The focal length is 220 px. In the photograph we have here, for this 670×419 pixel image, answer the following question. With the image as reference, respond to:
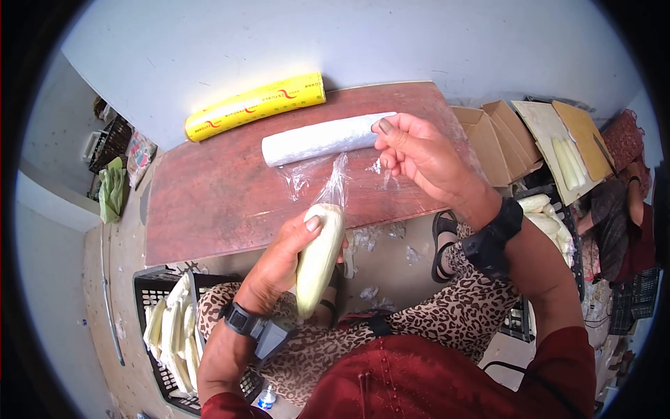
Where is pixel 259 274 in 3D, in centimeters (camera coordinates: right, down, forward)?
(-10.0, 7.1, 23.8)

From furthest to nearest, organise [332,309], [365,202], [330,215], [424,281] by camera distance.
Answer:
[424,281], [332,309], [365,202], [330,215]

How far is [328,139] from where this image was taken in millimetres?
422

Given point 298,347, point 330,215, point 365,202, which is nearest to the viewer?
point 330,215

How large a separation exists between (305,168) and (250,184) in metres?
0.142

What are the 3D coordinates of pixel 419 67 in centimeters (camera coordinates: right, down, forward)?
(23.2, -44.7, 50.6)

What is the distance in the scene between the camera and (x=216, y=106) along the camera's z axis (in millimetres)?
447

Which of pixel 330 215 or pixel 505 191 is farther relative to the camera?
pixel 505 191

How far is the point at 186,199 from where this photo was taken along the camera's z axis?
0.477 metres

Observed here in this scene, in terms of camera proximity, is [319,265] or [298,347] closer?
[319,265]

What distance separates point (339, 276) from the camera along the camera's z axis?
0.669m

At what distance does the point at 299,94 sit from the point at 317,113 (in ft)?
0.253

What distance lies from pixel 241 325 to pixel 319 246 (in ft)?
0.481

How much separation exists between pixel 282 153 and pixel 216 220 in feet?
0.748

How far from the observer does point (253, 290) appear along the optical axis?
240mm

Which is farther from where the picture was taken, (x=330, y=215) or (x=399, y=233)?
(x=399, y=233)

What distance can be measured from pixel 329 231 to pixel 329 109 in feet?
1.344

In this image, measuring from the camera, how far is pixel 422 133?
21.6 cm

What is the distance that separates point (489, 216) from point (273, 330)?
29.1 cm

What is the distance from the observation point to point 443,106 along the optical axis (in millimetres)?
500

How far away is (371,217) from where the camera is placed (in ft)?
1.388

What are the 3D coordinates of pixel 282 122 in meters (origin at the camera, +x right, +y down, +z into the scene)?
(-0.160, -0.247, 0.515)

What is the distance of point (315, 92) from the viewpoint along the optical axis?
457mm
